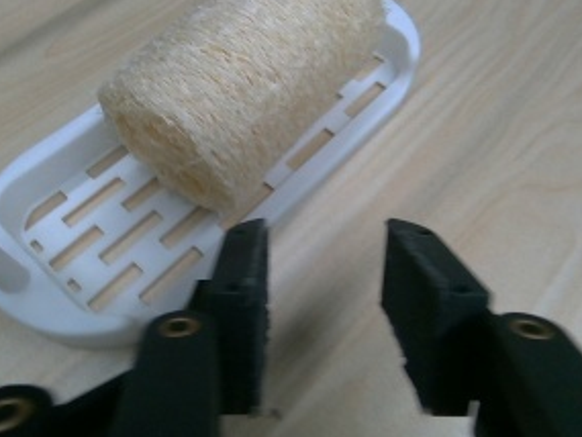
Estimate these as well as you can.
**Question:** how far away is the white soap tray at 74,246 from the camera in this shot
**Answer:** About 5.2in.

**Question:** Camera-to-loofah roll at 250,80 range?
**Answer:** About 4.3in.

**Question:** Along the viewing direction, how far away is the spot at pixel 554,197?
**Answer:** About 6.1in.

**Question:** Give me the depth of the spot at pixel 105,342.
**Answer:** About 4.5in.

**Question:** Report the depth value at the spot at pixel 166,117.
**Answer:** About 4.0in.

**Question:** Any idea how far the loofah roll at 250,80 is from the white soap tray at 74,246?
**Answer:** About 2.9in.

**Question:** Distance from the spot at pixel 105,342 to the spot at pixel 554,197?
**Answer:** About 6.0in.

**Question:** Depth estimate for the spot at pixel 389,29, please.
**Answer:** About 6.6in.

